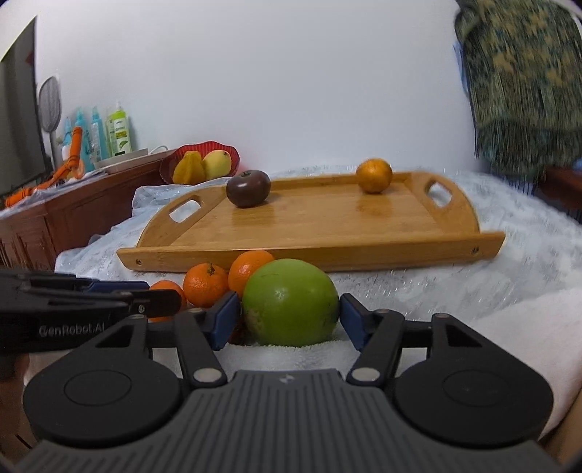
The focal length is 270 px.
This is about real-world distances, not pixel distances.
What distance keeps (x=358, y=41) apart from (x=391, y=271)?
709mm

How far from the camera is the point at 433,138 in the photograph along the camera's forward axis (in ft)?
2.221

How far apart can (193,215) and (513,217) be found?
0.435 meters

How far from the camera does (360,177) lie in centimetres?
35.9

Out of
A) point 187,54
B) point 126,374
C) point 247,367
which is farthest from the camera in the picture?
point 187,54

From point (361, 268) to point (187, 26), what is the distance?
3.016 ft

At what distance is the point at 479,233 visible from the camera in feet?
0.599

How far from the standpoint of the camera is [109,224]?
504mm

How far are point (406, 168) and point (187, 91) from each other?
72.2cm

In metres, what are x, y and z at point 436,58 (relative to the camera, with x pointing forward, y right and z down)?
(0.578, 0.431, -0.506)

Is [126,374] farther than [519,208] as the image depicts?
No

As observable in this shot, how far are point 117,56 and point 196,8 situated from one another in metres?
0.370

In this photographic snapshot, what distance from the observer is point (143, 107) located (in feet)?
2.577

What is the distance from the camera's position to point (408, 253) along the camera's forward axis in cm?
19.7

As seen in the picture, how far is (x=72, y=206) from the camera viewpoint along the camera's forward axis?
40.5cm

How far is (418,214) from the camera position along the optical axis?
28.3cm

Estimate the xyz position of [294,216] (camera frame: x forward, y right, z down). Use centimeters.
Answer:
(32.5, 0.7, -1.9)

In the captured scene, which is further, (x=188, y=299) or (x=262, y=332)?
(x=188, y=299)

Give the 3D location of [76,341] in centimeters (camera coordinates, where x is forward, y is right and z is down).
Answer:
(8.0, -8.8, 4.5)

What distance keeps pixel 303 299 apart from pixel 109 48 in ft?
3.903

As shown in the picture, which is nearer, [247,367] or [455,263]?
[247,367]

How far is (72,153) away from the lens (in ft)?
1.519

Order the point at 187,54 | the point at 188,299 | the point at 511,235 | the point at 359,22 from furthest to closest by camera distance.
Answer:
the point at 187,54 → the point at 359,22 → the point at 511,235 → the point at 188,299
